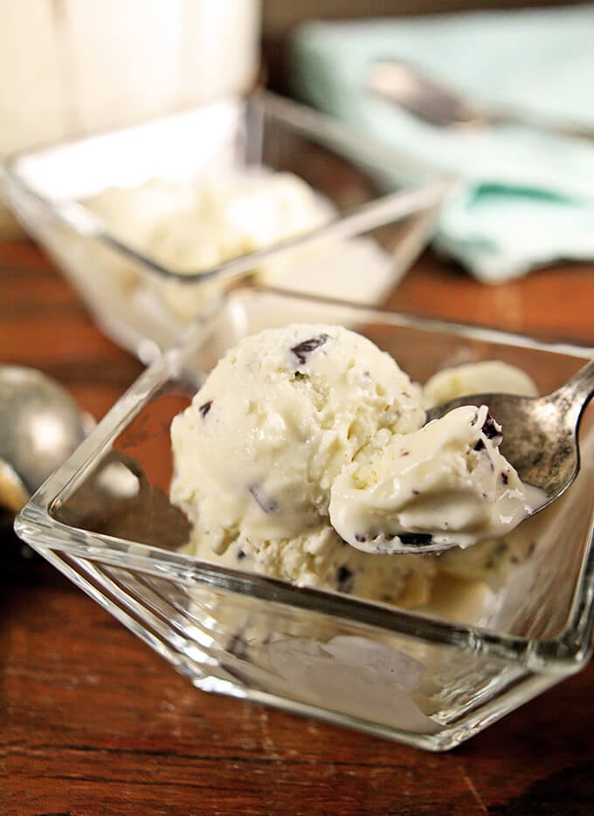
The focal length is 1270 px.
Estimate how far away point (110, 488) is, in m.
0.267
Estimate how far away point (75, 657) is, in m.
0.295
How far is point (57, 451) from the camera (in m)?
0.319
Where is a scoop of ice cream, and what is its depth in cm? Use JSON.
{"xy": [283, 430], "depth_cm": 26.2}
